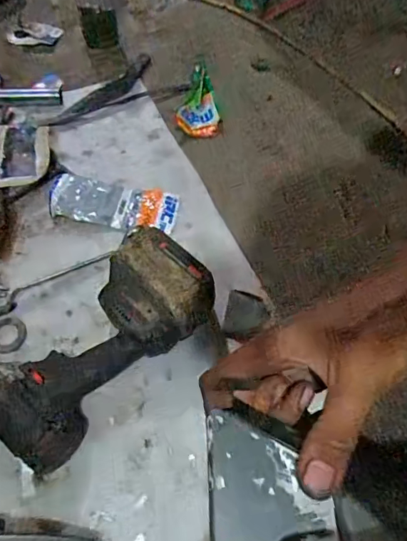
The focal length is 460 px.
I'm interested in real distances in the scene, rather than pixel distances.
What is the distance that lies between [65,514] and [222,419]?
0.264m

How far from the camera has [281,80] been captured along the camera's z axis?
912 millimetres

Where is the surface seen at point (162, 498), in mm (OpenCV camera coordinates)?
(-39, 221, 432)

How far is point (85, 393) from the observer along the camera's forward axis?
472 millimetres

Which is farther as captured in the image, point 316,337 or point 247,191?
point 247,191

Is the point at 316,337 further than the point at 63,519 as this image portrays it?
No

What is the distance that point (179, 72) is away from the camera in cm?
108.3

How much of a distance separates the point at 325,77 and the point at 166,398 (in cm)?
73.6

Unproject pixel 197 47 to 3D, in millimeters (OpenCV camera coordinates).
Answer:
(-16, -487, 1029)

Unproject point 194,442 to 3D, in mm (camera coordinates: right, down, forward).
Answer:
(-10, 176, 459)

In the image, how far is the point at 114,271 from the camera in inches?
19.48

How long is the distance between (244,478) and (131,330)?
0.251m

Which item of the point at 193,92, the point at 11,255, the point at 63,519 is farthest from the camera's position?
the point at 193,92

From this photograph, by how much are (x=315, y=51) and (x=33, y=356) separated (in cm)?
72.4

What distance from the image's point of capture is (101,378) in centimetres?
47.6

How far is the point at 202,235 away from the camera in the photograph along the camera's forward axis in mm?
622

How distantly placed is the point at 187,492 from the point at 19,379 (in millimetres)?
200

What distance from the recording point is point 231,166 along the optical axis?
0.710 metres

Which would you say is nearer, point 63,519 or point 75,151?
point 63,519

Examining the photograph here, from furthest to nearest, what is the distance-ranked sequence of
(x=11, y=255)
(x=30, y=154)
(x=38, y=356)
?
(x=30, y=154) → (x=11, y=255) → (x=38, y=356)

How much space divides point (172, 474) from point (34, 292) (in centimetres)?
27.3

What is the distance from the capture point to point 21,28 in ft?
2.849

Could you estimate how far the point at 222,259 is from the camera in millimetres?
610
